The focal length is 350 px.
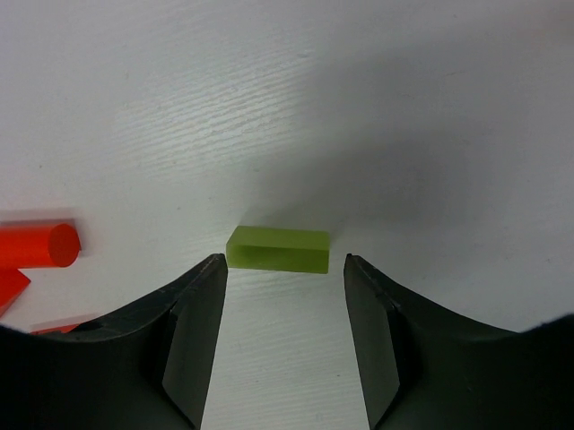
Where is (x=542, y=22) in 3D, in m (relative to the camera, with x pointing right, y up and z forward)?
(0.112, 0.083, 0.152)

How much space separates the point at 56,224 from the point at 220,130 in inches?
4.06

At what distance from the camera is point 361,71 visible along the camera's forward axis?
16.4 centimetres

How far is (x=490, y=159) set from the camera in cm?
17.1

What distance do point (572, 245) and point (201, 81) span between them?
20.6 centimetres

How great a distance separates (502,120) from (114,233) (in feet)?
0.688

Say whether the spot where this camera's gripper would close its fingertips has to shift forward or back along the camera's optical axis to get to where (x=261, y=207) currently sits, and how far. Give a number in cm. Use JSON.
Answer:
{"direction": "forward", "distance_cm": 3.8}

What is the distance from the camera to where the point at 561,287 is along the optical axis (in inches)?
7.34

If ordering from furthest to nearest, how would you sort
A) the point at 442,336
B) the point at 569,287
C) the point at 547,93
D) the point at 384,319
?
the point at 569,287 > the point at 547,93 > the point at 384,319 > the point at 442,336

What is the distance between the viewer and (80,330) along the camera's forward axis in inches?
2.95

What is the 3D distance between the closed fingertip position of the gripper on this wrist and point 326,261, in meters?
0.029

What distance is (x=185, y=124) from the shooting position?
178mm

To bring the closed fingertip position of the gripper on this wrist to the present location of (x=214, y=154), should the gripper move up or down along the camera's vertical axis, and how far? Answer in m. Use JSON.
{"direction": "up", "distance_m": 0.051}

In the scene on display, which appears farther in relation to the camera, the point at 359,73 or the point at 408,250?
the point at 408,250

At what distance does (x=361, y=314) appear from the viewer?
0.356ft

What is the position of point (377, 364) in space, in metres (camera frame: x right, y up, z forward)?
(0.024, -0.039, 0.091)

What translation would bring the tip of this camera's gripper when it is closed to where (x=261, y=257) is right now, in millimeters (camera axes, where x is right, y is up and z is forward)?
(-11, -1, 23)

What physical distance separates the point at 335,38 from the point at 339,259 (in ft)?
0.360

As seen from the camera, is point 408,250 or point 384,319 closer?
point 384,319

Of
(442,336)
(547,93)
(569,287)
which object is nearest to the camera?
(442,336)

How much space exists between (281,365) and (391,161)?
13.7 cm

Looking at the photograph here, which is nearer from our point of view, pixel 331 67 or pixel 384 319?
pixel 384 319

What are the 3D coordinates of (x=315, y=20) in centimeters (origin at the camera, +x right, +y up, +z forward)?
(1.4, 8.8, 15.9)

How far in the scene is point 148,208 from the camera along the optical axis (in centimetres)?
19.3

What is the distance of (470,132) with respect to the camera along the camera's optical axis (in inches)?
6.60

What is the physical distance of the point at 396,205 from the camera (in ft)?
0.594

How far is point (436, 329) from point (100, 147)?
7.15 inches
